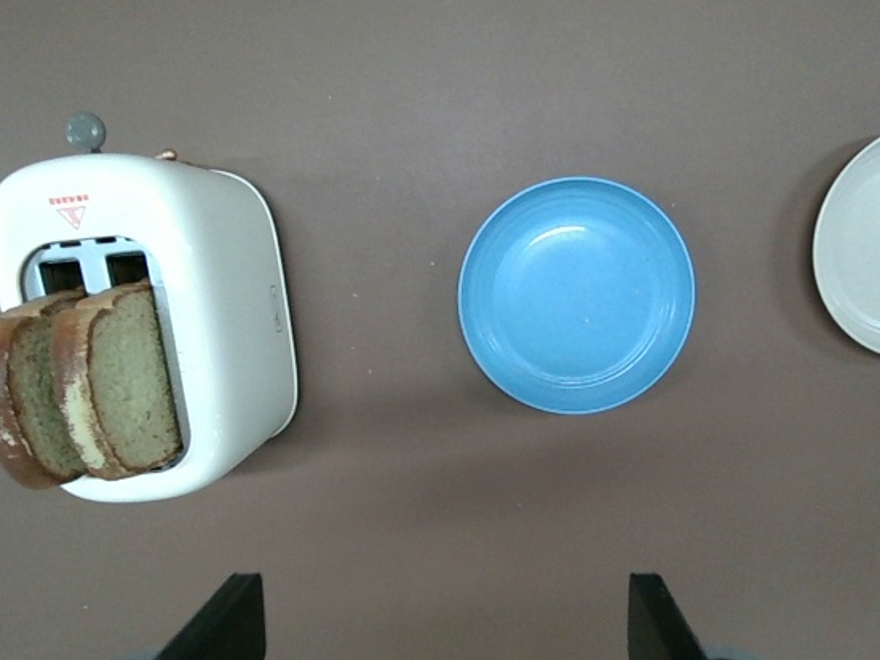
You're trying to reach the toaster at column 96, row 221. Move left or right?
From what I can see, left.
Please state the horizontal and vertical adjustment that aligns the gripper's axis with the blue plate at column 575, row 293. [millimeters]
You'd move 85 millimeters to the right and 80 millimeters up.
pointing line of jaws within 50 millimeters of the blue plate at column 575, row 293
no
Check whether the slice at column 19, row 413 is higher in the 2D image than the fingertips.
Yes.
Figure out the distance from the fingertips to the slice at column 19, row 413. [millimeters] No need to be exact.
About 284 millimeters from the slice at column 19, row 413.
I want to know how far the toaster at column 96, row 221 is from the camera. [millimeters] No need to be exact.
About 370 millimeters from the camera.
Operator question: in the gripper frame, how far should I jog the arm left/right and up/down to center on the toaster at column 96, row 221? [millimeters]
To line the gripper up with the toaster at column 96, row 221 in its own frame, it should move 226 millimeters to the left and 123 millimeters up.
